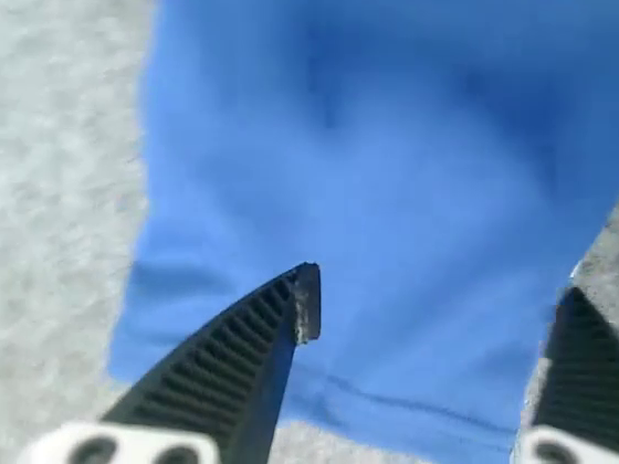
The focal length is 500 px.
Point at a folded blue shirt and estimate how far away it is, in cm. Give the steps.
Pixel: (410, 133)
Edge pixels: (145, 158), (603, 223)
Size in pixels = sqrt((603 - 145)^2 + (223 - 158)^2) = 463 px
Real size: about 16.7 cm
Depth = focal length * real size / size in pixels = 500 * 16.7 / 463 = 18.0 cm
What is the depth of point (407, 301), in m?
0.190
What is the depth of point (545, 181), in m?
0.168
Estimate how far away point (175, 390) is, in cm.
8.6
